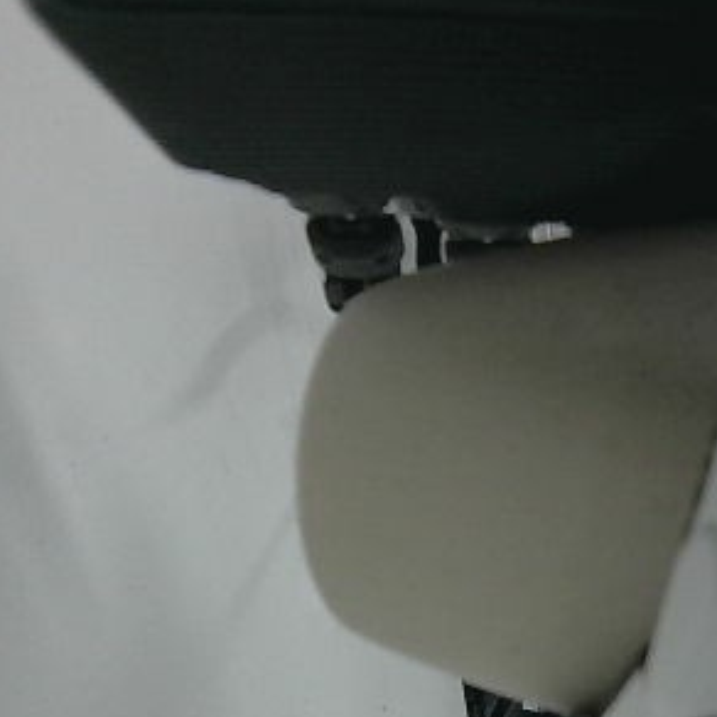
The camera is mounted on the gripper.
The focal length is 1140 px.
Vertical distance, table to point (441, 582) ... 20 centimeters.
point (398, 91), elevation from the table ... 20 centimeters.
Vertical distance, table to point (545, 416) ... 21 centimeters.
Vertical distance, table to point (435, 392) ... 19 centimeters.
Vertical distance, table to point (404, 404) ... 19 centimeters.
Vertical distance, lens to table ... 24 centimeters.
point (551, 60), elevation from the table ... 21 centimeters.
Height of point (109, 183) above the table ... 0 centimeters.
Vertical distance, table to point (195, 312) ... 0 centimeters.
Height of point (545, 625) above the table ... 21 centimeters.
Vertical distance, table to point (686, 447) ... 22 centimeters.
